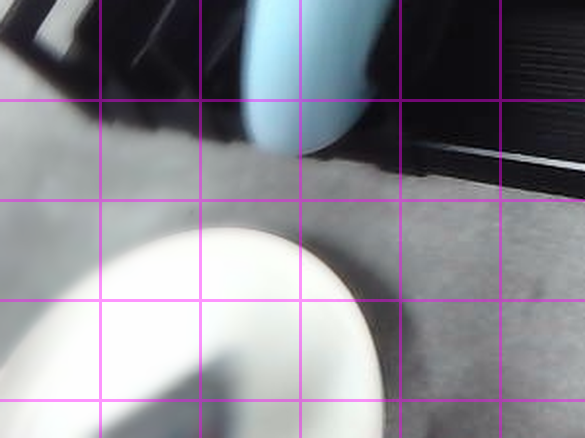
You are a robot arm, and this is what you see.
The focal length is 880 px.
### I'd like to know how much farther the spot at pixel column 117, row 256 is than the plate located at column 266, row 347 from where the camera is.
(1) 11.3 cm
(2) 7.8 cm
(2) 7.8 cm

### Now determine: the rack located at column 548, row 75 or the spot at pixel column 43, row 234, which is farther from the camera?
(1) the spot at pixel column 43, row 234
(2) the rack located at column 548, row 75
(1) the spot at pixel column 43, row 234

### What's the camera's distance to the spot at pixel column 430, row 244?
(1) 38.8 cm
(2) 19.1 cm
(1) 38.8 cm

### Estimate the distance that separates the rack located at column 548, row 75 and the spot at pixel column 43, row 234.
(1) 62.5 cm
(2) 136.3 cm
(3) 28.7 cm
(3) 28.7 cm

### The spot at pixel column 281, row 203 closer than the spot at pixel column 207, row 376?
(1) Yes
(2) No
(2) No

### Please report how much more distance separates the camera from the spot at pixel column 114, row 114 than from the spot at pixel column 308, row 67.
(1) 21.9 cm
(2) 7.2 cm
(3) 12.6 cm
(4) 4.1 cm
(1) 21.9 cm

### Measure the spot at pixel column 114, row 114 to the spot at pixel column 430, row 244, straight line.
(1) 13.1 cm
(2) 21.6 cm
(2) 21.6 cm

